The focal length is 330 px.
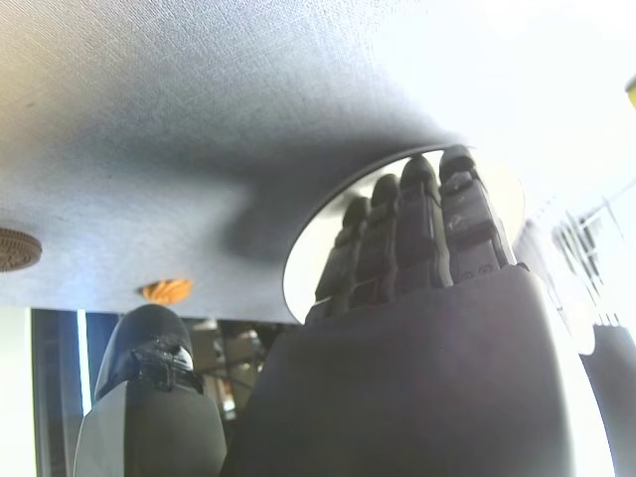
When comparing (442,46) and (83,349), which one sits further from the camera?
(83,349)

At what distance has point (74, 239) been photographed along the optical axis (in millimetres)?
182

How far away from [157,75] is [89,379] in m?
0.573

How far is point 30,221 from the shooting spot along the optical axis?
15.3 centimetres

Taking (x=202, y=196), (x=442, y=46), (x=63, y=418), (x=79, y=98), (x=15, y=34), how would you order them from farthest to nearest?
(x=63, y=418) → (x=202, y=196) → (x=442, y=46) → (x=79, y=98) → (x=15, y=34)

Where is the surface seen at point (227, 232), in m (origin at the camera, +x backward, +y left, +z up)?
(-0.231, 0.080, 0.015)

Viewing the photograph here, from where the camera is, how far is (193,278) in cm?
31.0

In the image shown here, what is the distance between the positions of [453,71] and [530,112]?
8.1 centimetres

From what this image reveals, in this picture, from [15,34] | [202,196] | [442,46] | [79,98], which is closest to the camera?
[15,34]

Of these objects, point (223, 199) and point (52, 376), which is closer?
point (223, 199)

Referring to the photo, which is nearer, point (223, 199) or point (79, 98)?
point (79, 98)

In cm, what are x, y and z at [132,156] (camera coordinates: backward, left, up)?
(-13.3, 8.5, 4.0)

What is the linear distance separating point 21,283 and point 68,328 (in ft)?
1.207

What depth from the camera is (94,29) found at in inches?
3.28

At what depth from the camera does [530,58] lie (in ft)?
0.500

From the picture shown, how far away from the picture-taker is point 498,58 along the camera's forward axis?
146 mm

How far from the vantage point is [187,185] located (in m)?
0.165

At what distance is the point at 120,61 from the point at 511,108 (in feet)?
0.617

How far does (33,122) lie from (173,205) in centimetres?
7.8

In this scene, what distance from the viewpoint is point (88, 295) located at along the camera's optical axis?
273 millimetres

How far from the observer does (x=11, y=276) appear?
200 millimetres

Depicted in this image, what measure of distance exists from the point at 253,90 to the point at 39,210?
11.6cm

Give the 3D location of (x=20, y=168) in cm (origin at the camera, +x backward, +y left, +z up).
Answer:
(-12.0, 12.0, 3.2)
